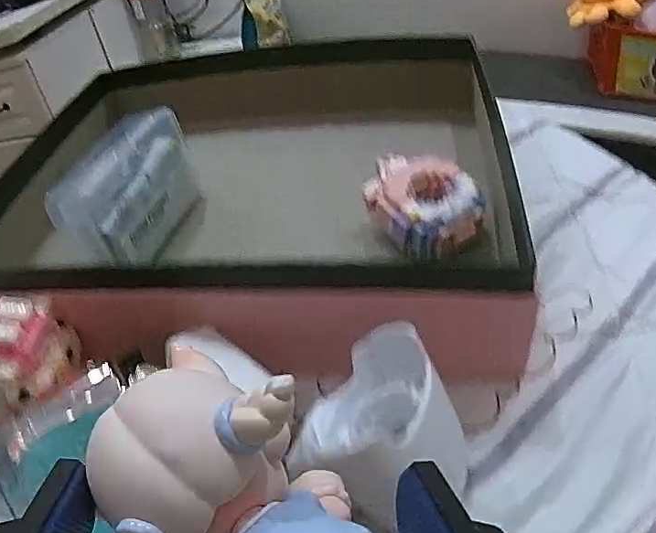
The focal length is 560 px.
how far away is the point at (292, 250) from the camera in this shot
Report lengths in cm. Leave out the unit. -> 29.0
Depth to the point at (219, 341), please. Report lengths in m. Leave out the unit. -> 0.210
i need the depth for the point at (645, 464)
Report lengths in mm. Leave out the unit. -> 179
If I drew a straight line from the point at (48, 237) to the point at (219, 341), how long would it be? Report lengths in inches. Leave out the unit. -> 7.6
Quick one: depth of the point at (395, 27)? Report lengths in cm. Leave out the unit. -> 131.2
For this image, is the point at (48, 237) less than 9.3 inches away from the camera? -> No
